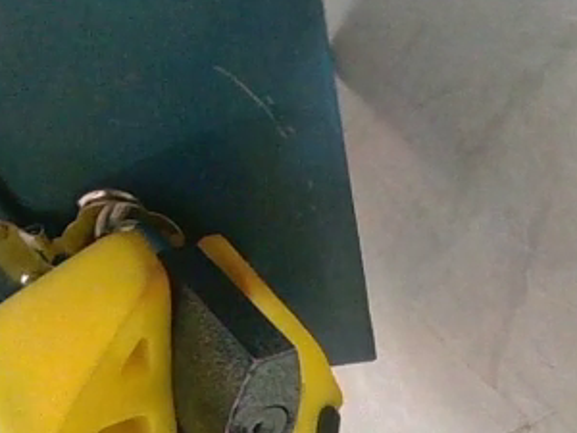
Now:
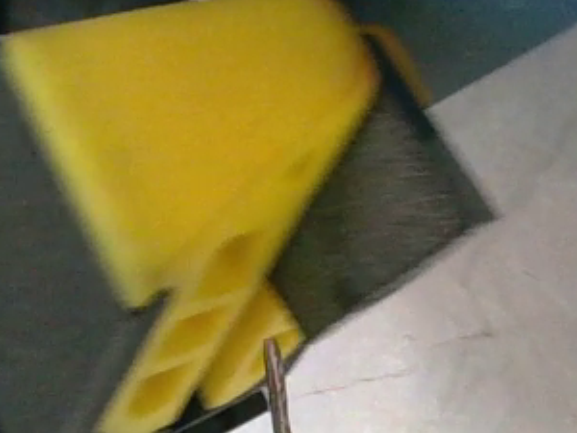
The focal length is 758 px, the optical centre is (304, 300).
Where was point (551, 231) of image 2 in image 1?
[551, 320]
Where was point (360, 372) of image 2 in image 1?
out of view
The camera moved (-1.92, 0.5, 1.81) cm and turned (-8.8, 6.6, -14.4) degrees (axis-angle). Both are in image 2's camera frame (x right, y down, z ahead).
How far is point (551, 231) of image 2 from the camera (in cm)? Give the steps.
Match in image 1: (551, 320)
Lens distortion: small
Without the rotation = (551, 320) rotated by (8.8, -6.6, 14.4) degrees = (461, 254)
Disparity in x = 461 − 551 = -90 px
Pixels from centre = 461 − 304 = 157 px
Depth = (focal length × move right − pixels from centre × move ahead) ÷ disparity = (758 × (-1.92) − 157 × 1.81) ÷ (-90) = (-1455.36 − 284.17) ÷ (-90) = -1739.53 ÷ (-90) = 19.3 cm
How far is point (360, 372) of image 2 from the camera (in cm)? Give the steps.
Match in image 1: out of view, so can't triangulate
Depth ≈ 27.0 cm
